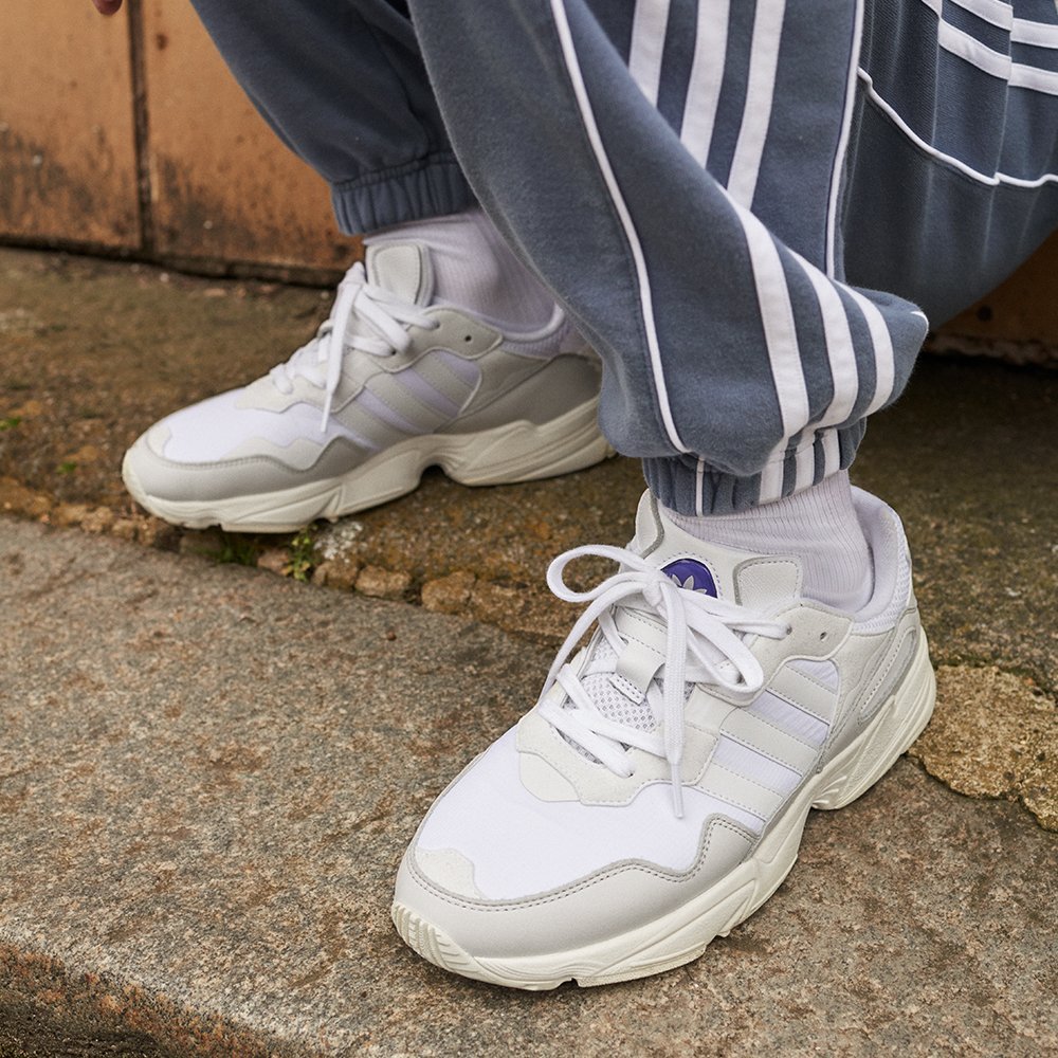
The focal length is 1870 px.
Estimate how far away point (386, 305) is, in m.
1.198
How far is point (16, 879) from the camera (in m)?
0.932
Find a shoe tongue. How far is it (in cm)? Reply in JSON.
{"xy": [715, 564], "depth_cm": 90.6}
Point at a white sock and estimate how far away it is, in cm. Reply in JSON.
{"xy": [803, 539], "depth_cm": 91.1}
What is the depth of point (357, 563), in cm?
121.0
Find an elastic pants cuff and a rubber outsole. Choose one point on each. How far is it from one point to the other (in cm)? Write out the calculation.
Elastic pants cuff: at (751, 489), depth ≈ 87.5 cm
Rubber outsole: at (726, 893), depth ≈ 88.5 cm
Difference across the image ≈ 19.2 cm
Depth difference = 88.5 − 87.5 = 1.0 cm
Straight-line distance = √(difference across the image² + depth difference²) = √(19.2² + 1.0²) = 19.2 cm
